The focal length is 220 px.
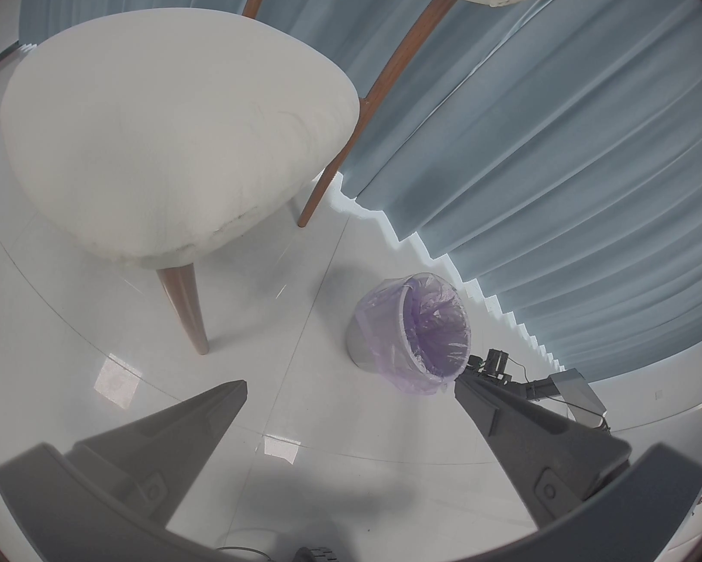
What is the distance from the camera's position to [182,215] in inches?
3.21

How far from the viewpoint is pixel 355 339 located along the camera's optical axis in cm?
53.7

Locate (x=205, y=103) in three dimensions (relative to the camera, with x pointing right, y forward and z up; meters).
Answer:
(-0.089, 0.095, 0.107)

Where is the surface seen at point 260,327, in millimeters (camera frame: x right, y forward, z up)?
(-207, 487, -107)

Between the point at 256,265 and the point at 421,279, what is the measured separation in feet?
1.292

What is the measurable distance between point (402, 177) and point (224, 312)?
0.625m

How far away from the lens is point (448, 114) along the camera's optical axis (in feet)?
1.463

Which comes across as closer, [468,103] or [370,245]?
[468,103]

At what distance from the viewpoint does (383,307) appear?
413mm

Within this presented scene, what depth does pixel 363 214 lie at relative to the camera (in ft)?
2.653

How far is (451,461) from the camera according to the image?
1.992 feet

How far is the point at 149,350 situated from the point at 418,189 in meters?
0.853

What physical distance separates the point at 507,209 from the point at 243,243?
795 mm

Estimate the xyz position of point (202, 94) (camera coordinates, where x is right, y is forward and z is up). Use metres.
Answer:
(-0.094, 0.097, 0.118)

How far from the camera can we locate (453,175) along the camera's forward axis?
1.928 ft

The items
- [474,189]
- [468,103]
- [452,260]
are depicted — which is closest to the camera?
[468,103]

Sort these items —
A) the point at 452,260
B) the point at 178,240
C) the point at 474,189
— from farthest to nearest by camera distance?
the point at 452,260, the point at 474,189, the point at 178,240

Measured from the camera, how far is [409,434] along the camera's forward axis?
57.5 centimetres

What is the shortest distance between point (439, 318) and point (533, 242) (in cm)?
52.6

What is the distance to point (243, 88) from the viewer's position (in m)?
0.117

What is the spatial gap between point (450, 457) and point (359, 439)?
0.392m

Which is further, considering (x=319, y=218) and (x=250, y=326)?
(x=319, y=218)

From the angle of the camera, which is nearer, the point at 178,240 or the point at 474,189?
the point at 178,240
